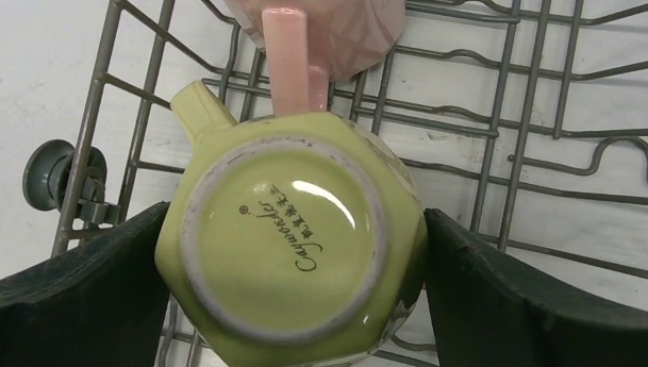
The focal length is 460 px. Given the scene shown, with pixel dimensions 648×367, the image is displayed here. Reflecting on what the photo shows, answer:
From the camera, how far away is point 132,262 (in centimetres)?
10.6

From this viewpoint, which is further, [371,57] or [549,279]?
[371,57]

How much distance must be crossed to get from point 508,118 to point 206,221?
179 millimetres

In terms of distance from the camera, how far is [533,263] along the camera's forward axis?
22.7 cm

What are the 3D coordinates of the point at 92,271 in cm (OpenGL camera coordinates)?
(-4.5, -1.7, -9.0)

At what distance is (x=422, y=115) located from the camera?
0.236 meters

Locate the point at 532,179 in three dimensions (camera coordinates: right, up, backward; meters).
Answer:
(0.103, 0.002, -0.229)

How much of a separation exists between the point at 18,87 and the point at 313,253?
253 millimetres

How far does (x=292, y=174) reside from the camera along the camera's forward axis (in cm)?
10.4

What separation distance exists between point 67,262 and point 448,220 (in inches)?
3.63

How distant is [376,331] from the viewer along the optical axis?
0.109 m

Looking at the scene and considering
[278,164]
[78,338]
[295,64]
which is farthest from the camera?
[295,64]

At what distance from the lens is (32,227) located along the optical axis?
263mm

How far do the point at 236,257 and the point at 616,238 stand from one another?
7.83 inches

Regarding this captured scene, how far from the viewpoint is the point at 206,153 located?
112 millimetres

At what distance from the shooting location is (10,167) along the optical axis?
10.46 inches

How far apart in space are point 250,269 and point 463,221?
154 millimetres

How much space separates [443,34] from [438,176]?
73 millimetres

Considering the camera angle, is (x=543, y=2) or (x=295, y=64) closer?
(x=295, y=64)

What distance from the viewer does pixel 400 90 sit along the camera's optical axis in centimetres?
23.8

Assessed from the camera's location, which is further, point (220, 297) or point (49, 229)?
point (49, 229)

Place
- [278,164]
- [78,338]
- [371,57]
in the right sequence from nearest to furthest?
[78,338]
[278,164]
[371,57]

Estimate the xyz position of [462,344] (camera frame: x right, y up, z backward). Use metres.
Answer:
(0.030, -0.035, -0.101)
